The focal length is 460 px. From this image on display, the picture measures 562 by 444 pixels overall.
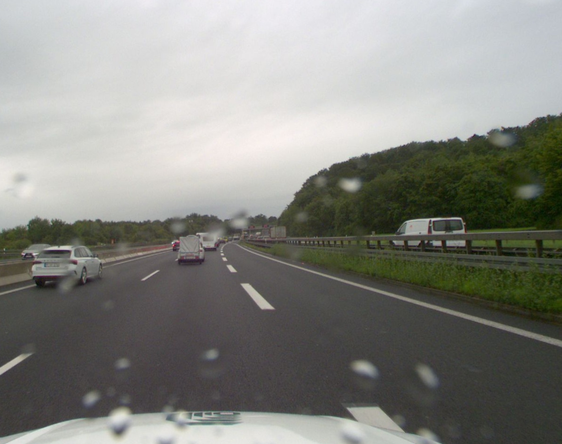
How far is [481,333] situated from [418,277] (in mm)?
6833

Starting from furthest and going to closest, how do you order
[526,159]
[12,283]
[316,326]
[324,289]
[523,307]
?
[526,159], [12,283], [324,289], [523,307], [316,326]

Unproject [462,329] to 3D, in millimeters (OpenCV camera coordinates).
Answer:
(2822, 1753, 8043)

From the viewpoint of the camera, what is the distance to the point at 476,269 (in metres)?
12.9

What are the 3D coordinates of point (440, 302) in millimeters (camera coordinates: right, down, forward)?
(3485, 1861, 11301)

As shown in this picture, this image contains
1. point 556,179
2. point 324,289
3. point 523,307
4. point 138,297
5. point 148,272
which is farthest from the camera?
point 556,179

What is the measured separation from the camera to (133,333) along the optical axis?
23.5ft

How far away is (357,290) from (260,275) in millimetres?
6808

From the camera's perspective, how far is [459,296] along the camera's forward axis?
40.2ft

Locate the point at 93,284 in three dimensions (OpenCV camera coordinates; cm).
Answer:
(-710, 231, 1596)

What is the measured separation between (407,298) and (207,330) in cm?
624

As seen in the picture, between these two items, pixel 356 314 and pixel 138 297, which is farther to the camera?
pixel 138 297

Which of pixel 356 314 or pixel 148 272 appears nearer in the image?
pixel 356 314

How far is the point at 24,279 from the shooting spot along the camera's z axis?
16.7 metres

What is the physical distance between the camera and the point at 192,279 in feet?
56.7

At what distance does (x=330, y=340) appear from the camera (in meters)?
6.97

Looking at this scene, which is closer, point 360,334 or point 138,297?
point 360,334

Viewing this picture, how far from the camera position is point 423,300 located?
456 inches

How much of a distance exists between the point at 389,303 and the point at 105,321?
6.41 metres

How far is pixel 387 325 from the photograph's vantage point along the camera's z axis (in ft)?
27.4

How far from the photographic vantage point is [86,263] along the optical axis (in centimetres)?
1600

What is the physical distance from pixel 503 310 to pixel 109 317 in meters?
8.25

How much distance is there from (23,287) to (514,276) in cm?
1448
